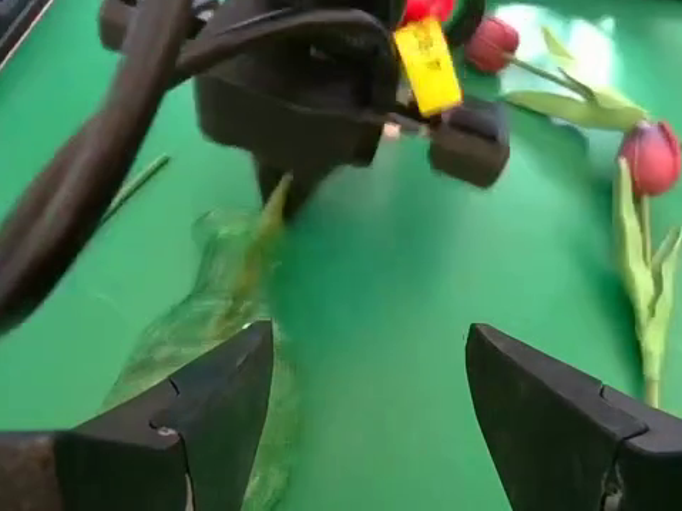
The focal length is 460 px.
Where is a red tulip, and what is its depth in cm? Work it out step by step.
Location: (651, 150)
Edges: (639, 125), (667, 190)
Span in pixels = √((667 − 639)² + (190 − 125)²) = 71 px
Physical span ≈ 4.2 cm
Depth = focal length × physical span / span in pixels = 460 × 4.2 / 71 = 27.2 cm
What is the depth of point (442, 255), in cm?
25.6
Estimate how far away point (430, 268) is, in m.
0.25
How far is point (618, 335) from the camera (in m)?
0.23
